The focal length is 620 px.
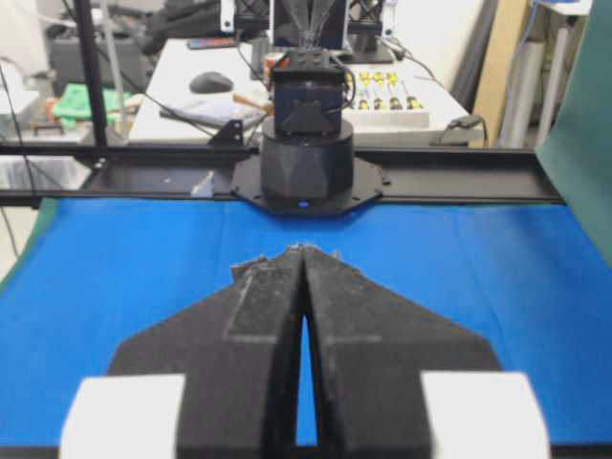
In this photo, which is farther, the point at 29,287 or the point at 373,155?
the point at 373,155

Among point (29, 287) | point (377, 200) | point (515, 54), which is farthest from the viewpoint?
point (515, 54)

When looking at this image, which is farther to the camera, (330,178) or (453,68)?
(453,68)

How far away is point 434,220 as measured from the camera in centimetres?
73.3

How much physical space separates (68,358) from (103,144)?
0.439m

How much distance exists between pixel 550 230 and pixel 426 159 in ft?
0.671

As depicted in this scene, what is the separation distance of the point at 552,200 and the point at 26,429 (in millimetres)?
639

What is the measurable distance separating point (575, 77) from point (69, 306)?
63.7 cm

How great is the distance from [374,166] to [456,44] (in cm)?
206.4

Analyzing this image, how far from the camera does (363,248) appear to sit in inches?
26.50

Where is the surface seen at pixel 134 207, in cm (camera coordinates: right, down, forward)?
(-19.7, -3.7, 73.1)

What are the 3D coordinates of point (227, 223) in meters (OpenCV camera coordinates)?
(-0.085, -0.017, 0.707)

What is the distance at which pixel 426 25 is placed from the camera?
255.0 cm

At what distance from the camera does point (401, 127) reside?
41.58 inches

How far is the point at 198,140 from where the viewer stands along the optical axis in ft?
3.107

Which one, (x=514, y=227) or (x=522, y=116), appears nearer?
(x=514, y=227)

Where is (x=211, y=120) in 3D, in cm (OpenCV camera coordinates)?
(-14.5, -19.0, 99.6)

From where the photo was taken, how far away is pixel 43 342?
52.9 cm

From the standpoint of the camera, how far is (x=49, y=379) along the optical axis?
1.618 ft

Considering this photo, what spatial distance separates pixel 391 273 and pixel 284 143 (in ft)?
0.645

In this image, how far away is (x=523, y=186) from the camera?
2.632 feet

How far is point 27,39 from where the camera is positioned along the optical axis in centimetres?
247.4

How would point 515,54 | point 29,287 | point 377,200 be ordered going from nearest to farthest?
point 29,287 → point 377,200 → point 515,54
